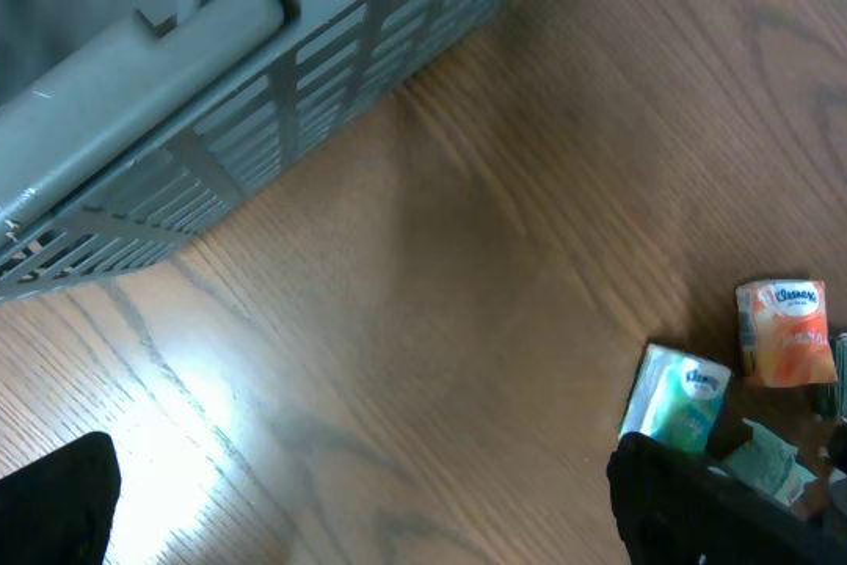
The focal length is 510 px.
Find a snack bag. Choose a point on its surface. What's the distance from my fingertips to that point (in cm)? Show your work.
Where the fingertips would meet: at (354, 464), depth ≈ 9.5 cm
Snack bag: at (783, 305), depth ≈ 35.4 cm
Forward = object depth - fingertip depth = 35.4 - 9.5 = 25.9 cm
Right of the fingertips ≈ 29.9 cm
Down from the fingertips ≈ -1.9 cm
Total distance = √(forward² + right² + down²) = √(25.9² + 29.9² + (-1.9)²) = 39.6 cm
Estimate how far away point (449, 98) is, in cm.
36.4
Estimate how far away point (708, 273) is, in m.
0.380
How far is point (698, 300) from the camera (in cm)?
37.9
